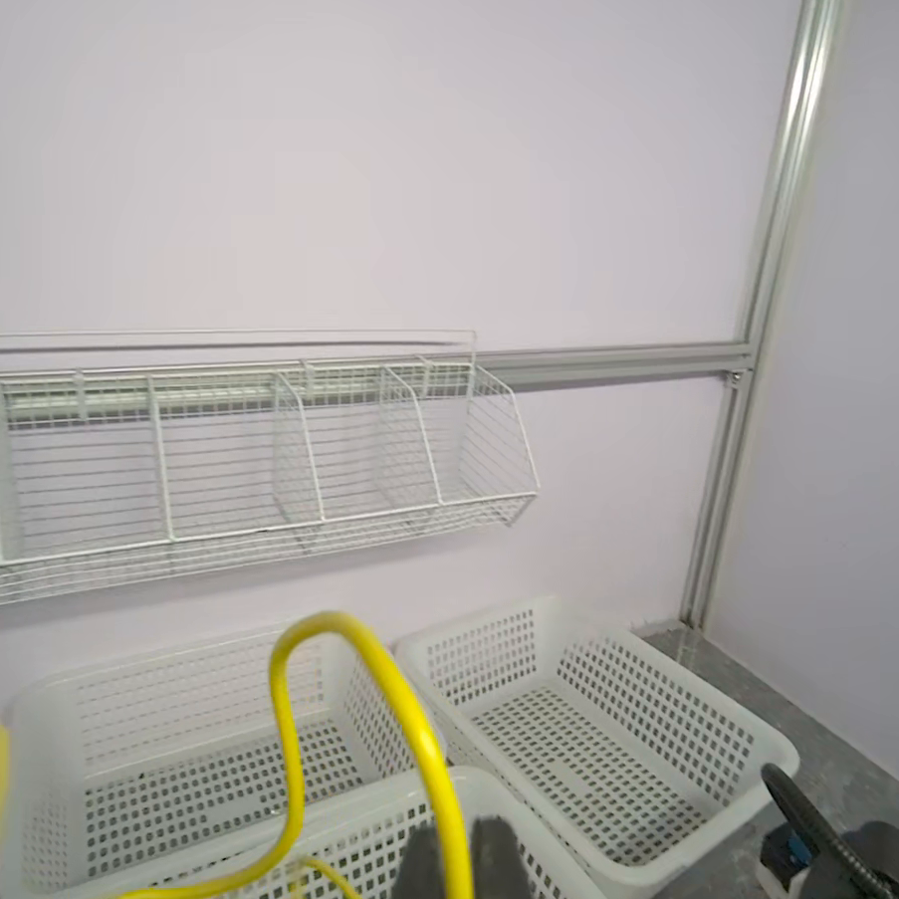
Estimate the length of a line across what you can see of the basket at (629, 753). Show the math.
True span ≈ 35.0 cm
Edge pixels: (472, 616), (722, 841)
Span in the image = √((722 - 472)² + (841 - 616)²) = 336 px
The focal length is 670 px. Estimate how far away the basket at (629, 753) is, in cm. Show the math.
Distance from the camera = focal length · true span / span in the image = 670 · 35.0 / 336 = 69.8 cm
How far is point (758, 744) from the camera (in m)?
0.66
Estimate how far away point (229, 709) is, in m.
0.74
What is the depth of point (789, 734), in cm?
81.6
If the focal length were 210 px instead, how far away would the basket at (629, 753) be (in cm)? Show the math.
Distance from the camera = focal length · true span / span in the image = 210 · 35.0 / 336 = 21.9 cm
